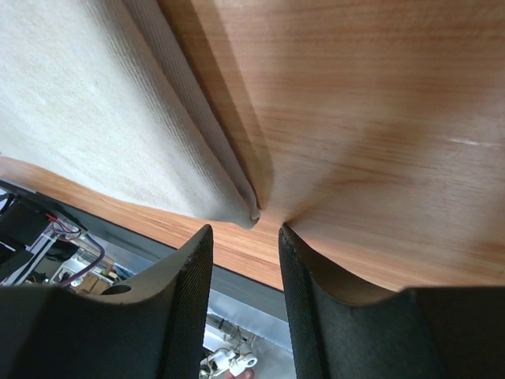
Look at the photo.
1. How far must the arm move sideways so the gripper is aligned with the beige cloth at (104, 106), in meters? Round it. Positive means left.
0.04
